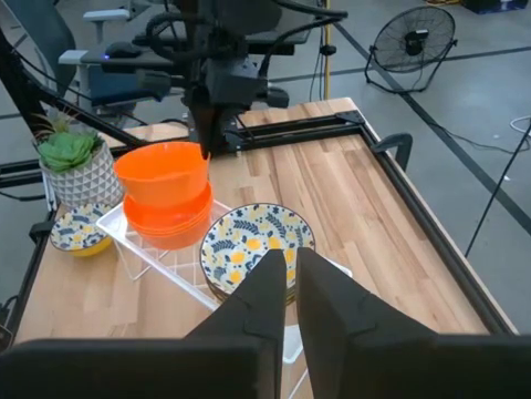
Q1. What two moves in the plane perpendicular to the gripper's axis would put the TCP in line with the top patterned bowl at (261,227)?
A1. left by 0.2 inches and down by 4.9 inches

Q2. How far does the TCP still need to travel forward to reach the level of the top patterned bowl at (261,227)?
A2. approximately 11.7 inches

